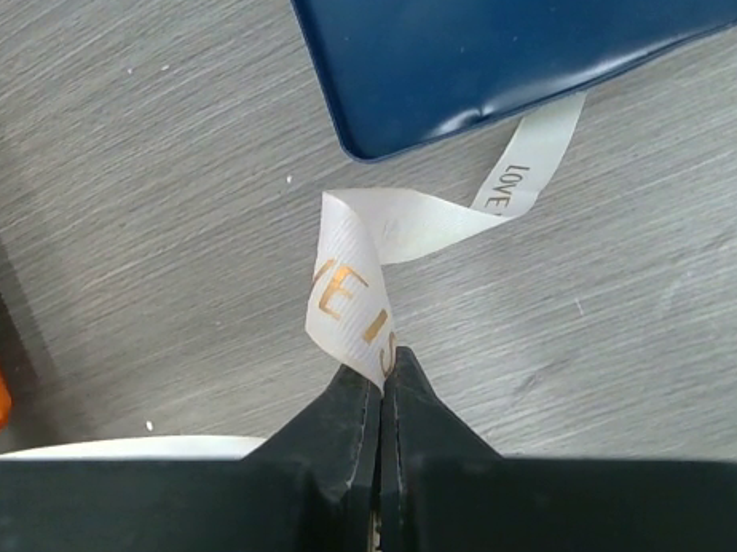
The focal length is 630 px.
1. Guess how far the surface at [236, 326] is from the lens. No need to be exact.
35cm
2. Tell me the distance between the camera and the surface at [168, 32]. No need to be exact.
33cm
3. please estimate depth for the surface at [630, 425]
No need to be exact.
30cm
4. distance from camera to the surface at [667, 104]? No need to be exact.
28cm
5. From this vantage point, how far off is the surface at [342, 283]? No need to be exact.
14cm
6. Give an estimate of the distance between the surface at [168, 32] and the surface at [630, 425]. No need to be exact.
31cm
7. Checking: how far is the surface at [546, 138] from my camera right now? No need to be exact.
29cm
